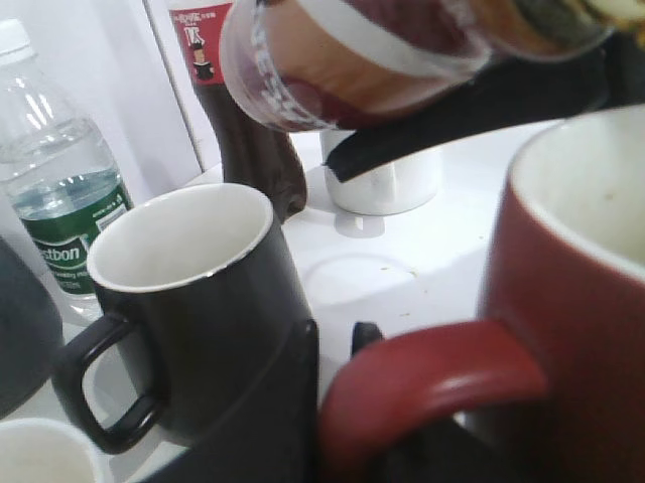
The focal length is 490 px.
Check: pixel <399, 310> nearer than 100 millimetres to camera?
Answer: No
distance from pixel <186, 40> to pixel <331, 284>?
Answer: Looks like 149 millimetres.
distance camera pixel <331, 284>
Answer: Depth: 273 millimetres.
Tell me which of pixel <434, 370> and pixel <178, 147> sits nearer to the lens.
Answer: Pixel <434, 370>, by the look of it.
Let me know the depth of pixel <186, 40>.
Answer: About 258 millimetres.
